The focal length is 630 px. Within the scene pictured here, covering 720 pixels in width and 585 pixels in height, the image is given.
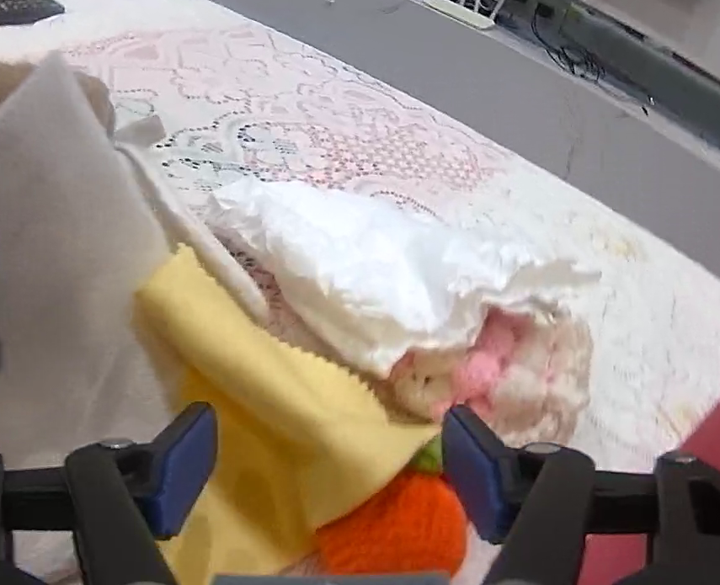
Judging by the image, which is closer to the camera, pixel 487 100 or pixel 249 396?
pixel 249 396

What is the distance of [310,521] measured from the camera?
0.541 ft

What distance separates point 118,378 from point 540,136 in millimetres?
1538

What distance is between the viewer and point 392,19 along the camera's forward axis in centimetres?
161.4

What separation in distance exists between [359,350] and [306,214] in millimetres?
76

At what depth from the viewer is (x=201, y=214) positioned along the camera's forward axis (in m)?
0.29

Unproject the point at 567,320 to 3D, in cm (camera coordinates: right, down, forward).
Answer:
(8.0, 1.1, 23.5)

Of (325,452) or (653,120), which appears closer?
(325,452)

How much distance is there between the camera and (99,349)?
166 mm

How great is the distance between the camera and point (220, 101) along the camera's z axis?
39.0 cm

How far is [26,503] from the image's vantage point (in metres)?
0.08

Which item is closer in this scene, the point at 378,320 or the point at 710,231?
the point at 378,320

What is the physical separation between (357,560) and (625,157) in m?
1.52

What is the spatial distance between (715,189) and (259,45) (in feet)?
4.23

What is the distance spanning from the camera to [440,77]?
1.61 meters

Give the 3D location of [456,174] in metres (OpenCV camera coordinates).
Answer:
(0.066, -0.081, 0.427)

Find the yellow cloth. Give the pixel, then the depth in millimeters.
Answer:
(258, 365), 165 millimeters

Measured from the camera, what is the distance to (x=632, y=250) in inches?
17.21
